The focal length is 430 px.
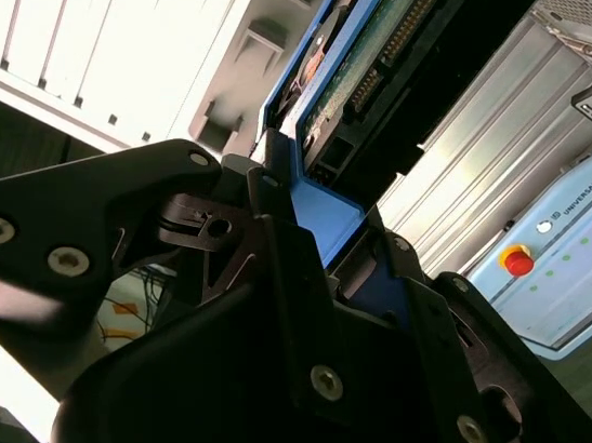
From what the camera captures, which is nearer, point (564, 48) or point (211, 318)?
point (211, 318)

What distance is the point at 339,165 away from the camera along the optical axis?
0.426 ft

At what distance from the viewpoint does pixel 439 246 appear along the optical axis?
1.851 feet

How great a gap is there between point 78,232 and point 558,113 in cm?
52.5

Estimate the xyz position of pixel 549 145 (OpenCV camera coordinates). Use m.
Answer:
(0.287, -0.087, 0.489)

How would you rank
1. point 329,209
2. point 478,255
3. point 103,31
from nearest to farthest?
1. point 329,209
2. point 103,31
3. point 478,255

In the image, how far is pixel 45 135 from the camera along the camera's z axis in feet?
4.346

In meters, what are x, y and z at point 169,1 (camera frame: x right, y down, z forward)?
(-0.122, -0.212, 0.397)

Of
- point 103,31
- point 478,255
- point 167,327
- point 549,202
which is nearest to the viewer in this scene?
point 167,327

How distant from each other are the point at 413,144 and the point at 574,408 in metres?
0.074

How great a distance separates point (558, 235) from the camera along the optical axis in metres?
0.506

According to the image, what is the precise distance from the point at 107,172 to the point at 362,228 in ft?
0.258

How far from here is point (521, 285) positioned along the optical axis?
55.1cm

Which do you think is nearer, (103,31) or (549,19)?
(549,19)

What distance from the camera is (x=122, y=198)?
8.5 cm

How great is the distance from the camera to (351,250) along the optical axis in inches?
5.39

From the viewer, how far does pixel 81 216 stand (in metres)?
0.075

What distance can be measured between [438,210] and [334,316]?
484 mm

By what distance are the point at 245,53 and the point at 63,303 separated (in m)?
0.396

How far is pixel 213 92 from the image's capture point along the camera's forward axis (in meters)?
0.442

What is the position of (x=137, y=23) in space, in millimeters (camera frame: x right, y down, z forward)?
(-156, -196, 408)

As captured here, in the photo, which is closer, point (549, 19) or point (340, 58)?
point (340, 58)

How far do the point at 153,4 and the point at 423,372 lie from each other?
42.9 cm
